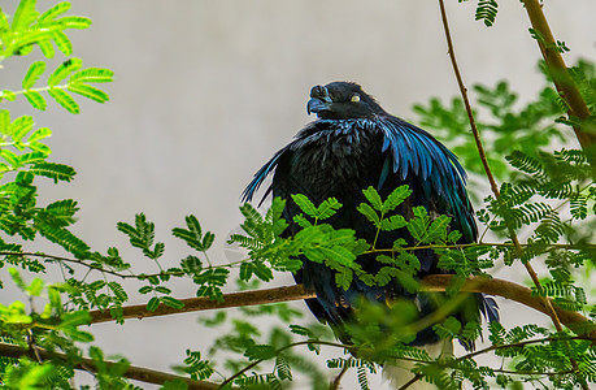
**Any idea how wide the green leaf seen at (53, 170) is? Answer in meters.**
The green leaf seen at (53, 170) measures 0.013 m across.

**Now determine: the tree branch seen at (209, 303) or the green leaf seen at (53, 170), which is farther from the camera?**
Of the two, the tree branch seen at (209, 303) and the green leaf seen at (53, 170), the farther is the tree branch.

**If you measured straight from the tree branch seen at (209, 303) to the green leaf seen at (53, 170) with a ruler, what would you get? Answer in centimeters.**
The distance of the tree branch seen at (209, 303) from the green leaf seen at (53, 170) is about 23.5 cm.

